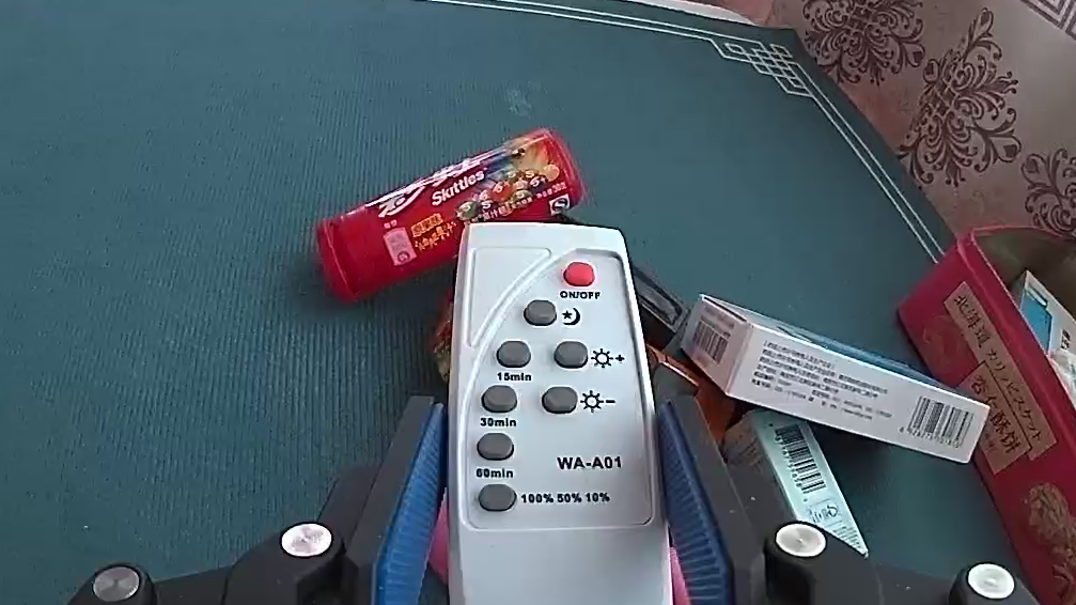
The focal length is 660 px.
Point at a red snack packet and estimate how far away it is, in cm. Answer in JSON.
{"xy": [405, 231], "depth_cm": 21.0}
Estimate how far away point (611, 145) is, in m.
0.338
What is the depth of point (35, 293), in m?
0.184
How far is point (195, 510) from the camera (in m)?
0.159
